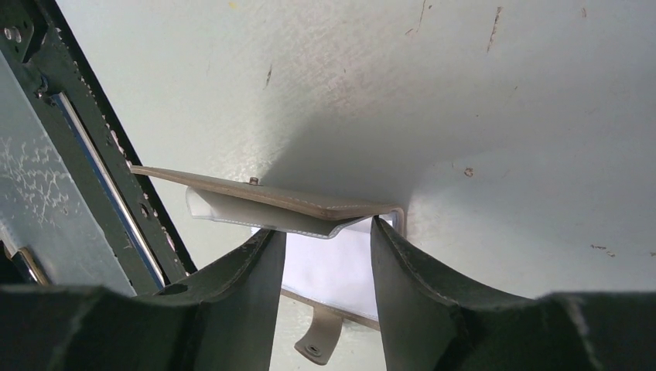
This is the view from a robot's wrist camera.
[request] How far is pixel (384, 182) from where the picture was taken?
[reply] About 170 mm
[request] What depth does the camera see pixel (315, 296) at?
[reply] About 218 mm
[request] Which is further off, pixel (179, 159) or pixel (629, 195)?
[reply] Pixel (179, 159)
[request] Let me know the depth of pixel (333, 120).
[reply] About 173 mm
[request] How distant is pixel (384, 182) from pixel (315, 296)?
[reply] About 96 mm
